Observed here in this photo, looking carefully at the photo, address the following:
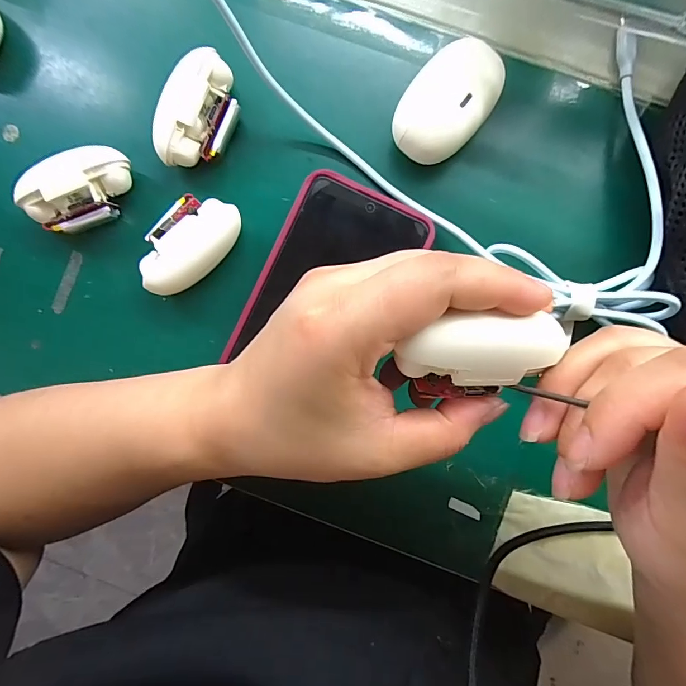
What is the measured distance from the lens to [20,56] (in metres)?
0.25

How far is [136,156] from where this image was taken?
247mm

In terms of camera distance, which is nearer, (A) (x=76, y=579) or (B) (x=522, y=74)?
(B) (x=522, y=74)

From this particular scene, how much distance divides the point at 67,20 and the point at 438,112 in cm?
23.7

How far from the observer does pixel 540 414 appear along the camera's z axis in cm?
14.7

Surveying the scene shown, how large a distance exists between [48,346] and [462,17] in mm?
318

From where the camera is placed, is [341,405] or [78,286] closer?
[341,405]

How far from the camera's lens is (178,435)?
16.4 cm

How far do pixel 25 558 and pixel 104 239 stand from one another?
0.19m

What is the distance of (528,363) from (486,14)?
22.4cm

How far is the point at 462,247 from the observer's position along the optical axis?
234 millimetres

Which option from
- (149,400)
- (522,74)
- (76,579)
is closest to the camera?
(149,400)

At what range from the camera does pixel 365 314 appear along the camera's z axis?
0.12 meters

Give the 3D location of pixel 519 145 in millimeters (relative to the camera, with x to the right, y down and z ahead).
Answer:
(105, -118, 247)

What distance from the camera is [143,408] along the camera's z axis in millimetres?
177

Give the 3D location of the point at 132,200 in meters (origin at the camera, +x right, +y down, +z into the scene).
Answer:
(-0.129, -0.087, 0.252)

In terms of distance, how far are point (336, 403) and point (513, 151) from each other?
0.20 m

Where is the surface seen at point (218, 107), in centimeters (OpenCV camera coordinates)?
(-6.9, -13.1, 23.0)

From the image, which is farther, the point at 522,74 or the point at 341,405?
the point at 522,74

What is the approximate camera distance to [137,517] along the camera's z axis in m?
1.12

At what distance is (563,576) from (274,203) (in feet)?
0.91

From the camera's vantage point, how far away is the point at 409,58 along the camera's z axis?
247 mm

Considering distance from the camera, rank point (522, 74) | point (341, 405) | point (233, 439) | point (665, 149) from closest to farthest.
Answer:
point (341, 405) → point (233, 439) → point (665, 149) → point (522, 74)
